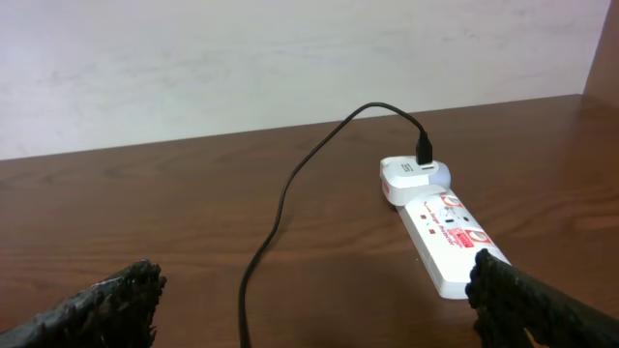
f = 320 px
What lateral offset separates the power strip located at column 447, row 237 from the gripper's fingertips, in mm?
Roughly 131 mm right.
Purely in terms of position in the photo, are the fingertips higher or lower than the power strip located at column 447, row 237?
The fingertips are lower in the photo.
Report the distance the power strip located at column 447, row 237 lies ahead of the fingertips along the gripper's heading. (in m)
I'd say 0.172 m.
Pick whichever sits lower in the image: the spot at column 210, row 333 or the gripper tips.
In the image, the spot at column 210, row 333 appears lower than the gripper tips.
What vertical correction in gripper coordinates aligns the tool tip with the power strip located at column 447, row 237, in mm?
Shift 107 mm down.
